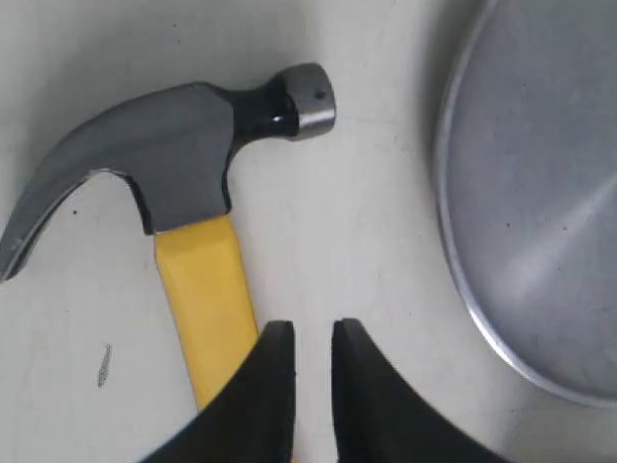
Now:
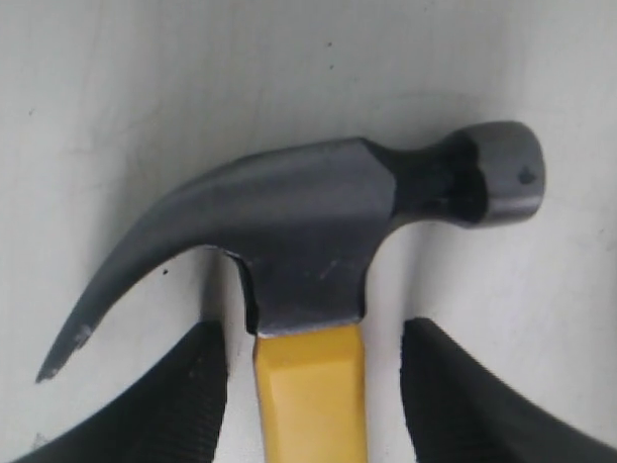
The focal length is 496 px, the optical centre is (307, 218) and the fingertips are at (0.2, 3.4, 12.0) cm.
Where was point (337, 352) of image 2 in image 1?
[215, 236]
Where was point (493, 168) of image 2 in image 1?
[297, 92]
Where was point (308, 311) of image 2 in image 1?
[187, 209]
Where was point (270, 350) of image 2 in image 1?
[164, 241]
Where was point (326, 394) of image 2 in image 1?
[213, 269]
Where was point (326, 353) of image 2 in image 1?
[207, 238]
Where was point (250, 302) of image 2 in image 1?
[143, 209]
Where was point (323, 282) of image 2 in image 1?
[194, 185]
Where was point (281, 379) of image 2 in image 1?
[176, 263]
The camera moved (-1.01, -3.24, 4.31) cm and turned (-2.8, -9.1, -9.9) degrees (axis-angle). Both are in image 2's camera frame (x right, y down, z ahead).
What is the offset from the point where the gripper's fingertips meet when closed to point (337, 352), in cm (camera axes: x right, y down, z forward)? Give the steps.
Same point in image 1: (215, 236)
Lens distortion: small
Corrected for the turn = (215, 236) rotated by (2.8, 9.1, 9.9) degrees = (295, 203)
Disparity in y = 203 − 352 = -149 px
Pixels from centre = 203 − 218 = -15 px
Depth = (focal length × move down − pixels from centre × move ahead) ÷ disparity = (496 × (-3.24) − (-15) × 4.31) ÷ (-149) = (-1607.04 − (-64.65)) ÷ (-149) = -1542.39 ÷ (-149) = 10.4 cm
Right of the camera = (x − centre x) × depth ÷ focal length = (337 − 307) × 10.4 ÷ 496 = 0.6 cm
Down from the camera = (y − centre y) × depth ÷ focal length = (352 − 218) × 10.4 ÷ 496 = 2.8 cm
From the fingertips = (right, down, depth) − fingertips = (0.6, 2.8, 10.4) − (0.2, 3.4, 12.0) = (0.4, -0.6, -1.6) cm
Between the fingers? maybe
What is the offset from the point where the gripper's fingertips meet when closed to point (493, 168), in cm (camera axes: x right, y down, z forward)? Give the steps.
Same point in image 1: (297, 92)
Lens distortion: small
Corrected for the turn = (297, 92) rotated by (2.8, 9.1, 9.9) degrees = (401, 71)
Disparity in y = 71 − 168 = -97 px
Pixels from centre = 71 − 218 = -147 px
Depth = (focal length × move down − pixels from centre × move ahead) ÷ disparity = (496 × (-3.24) − (-147) × 4.31) ÷ (-97) = (-1607.04 − (-633.57)) ÷ (-97) = -973.47 ÷ (-97) = 10.0 cm
Right of the camera = (x − centre x) × depth ÷ focal length = (493 − 307) × 10.0 ÷ 496 = 3.8 cm
Down from the camera = (y − centre y) × depth ÷ focal length = (168 − 218) × 10.0 ÷ 496 = -1.0 cm
From the fingertips = (right, down, depth) − fingertips = (3.8, -1.0, 10.0) − (0.2, 3.4, 12.0) = (3.6, -4.4, -2.0) cm
Between the fingers? no
